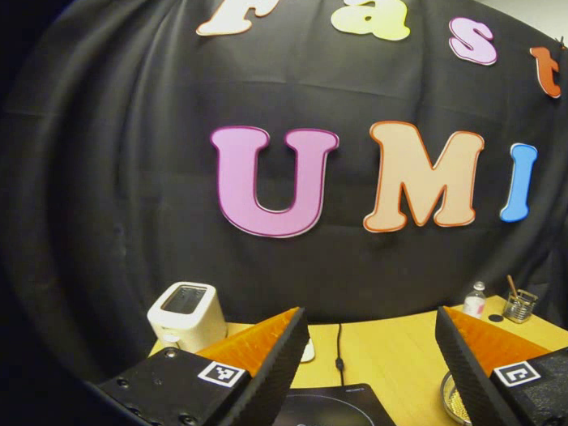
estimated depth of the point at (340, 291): 25.6 inches.
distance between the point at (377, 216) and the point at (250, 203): 12.1 inches.
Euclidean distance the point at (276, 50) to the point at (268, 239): 21.1 inches.
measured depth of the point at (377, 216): 23.0 inches.
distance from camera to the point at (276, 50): 21.4 inches.
